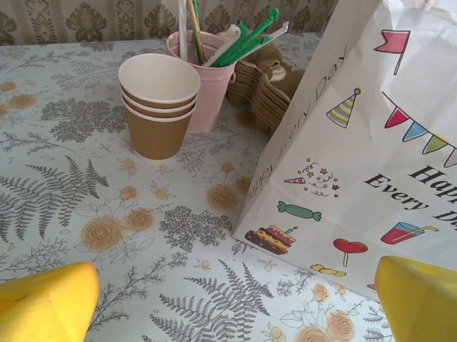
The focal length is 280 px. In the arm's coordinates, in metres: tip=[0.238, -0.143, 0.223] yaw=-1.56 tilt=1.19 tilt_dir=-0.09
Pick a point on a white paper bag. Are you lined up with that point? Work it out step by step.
White paper bag: at (354, 185)
Spot straight below the gripper: below the picture
Error right in the picture ≈ 0.107 m
Error up in the picture ≈ 0.095 m
Picture right, in the arm's axes = (cos(yaw), sin(yaw)) = (cos(-1.56), sin(-1.56)) = (0.011, -1.000)
Picture up, in the arm's axes = (-sin(yaw), cos(yaw)) = (1.000, 0.011)
Move = error right * picture right + error up * picture up = 0.107 * (0.011, -1.000) + 0.095 * (1.000, 0.011) = (0.096, -0.106) m
Target = tip + move = (0.238, -0.143) + (0.096, -0.106) = (0.334, -0.249) m
Distance to move = sqrt(0.096^2 + (-0.106)^2) = 0.143 m
Lined up (within 0.02 m)? 0.143 >= 0.02, so no
